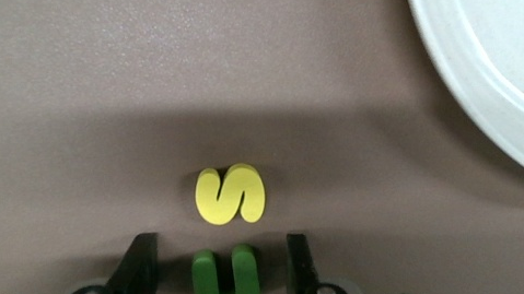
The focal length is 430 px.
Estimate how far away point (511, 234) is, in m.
0.166
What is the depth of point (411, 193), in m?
0.162
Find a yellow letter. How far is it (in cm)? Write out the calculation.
Pixel: (218, 204)
Endpoints: (195, 197), (263, 192)
Apparent span = √((263 - 195)² + (197 - 192)²) = 68 px
True span ≈ 2.4 cm
Distance from the camera = focal length × true span / apparent span = 430 × 2.4 / 68 = 15.2 cm
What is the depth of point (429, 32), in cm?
13.6
